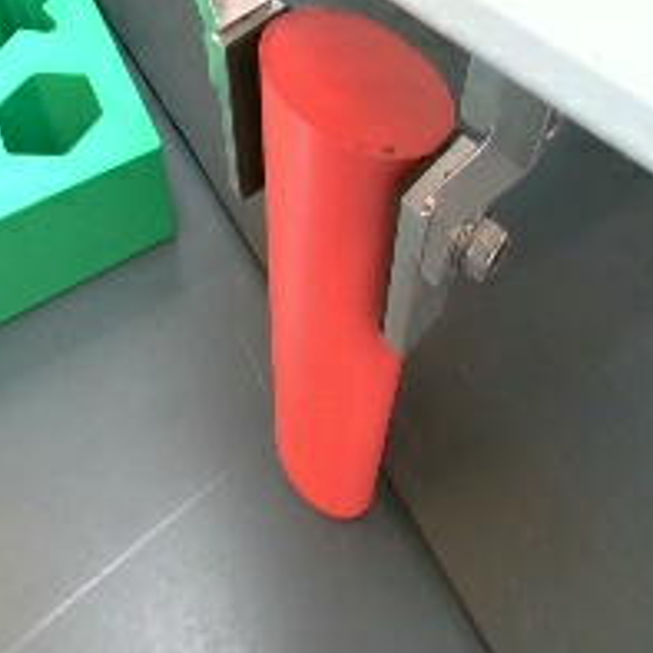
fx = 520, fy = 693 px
(1) Distance of the spot at (581,565) from the lens, in cm? Format: JSON
Solution: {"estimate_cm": 19.0}
(2) Distance of the spot at (419,120) from the lens, in cm? Format: JSON
Solution: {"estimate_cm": 12.1}
(3) Distance of the spot at (276,283) from the lens, in cm? Format: JSON
Solution: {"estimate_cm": 15.4}
